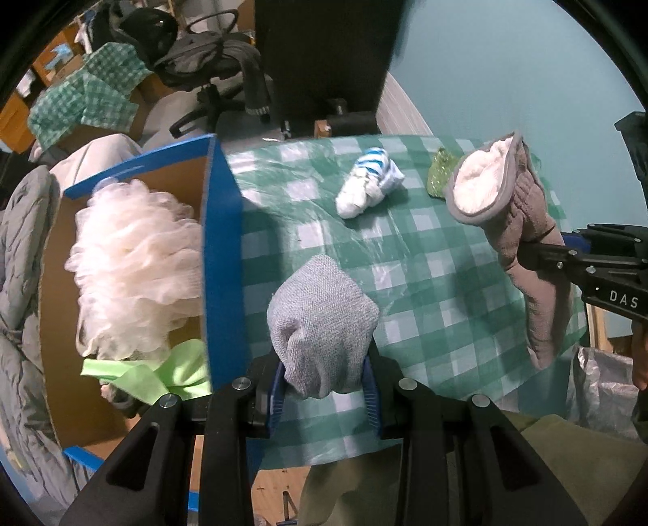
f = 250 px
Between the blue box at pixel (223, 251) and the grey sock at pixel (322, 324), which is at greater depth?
the blue box

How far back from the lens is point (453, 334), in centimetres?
25.3 centimetres

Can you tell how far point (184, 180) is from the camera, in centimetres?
21.5 centimetres

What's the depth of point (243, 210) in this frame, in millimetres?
279 millimetres

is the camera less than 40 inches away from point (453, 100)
yes

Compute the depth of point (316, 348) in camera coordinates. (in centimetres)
8.8 centimetres

